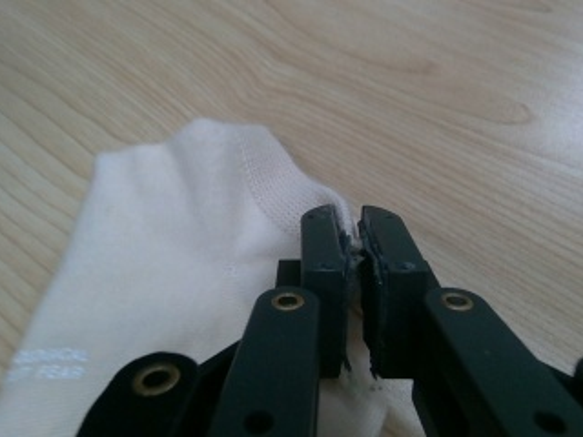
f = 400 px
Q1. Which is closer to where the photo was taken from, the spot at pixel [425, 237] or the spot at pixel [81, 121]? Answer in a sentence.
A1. The spot at pixel [425, 237] is nearer.

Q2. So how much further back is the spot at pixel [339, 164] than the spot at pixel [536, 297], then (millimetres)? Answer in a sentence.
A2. The spot at pixel [339, 164] is 26 mm farther back.

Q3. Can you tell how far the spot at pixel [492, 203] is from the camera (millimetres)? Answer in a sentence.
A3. The depth is 125 mm.

